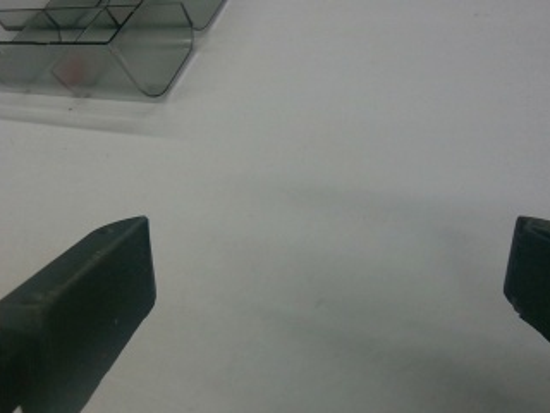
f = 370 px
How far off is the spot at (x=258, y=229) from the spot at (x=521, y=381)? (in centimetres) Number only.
10.5

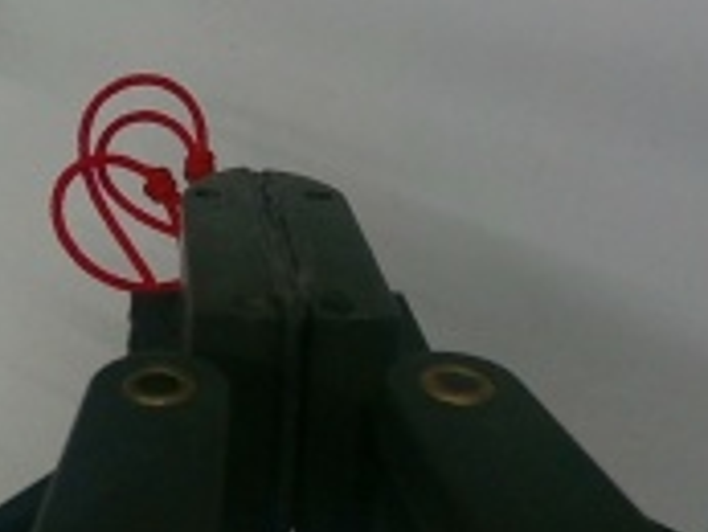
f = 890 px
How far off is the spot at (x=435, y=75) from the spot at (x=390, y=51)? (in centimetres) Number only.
0.9

